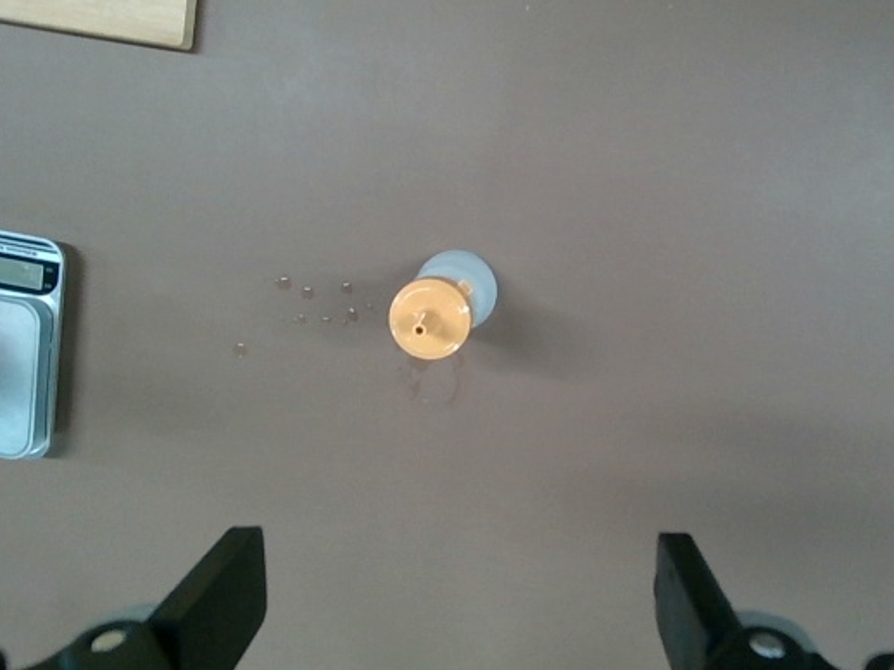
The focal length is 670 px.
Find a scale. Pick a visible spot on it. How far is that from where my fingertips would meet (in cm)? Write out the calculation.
Where the fingertips would meet: at (466, 546), depth ≈ 16.4 cm
Scale: at (9, 275), depth ≈ 58.7 cm
Forward = object depth - fingertip depth = 58.7 - 16.4 = 42.3 cm
Right of the fingertips ≈ -43.4 cm
Down from the fingertips ≈ -8.4 cm
Total distance = √(forward² + right² + down²) = √(42.3² + (-43.4)² + (-8.4)²) = 61.2 cm
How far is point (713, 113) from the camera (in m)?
0.560
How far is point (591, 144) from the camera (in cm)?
56.8
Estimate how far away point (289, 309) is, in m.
0.600
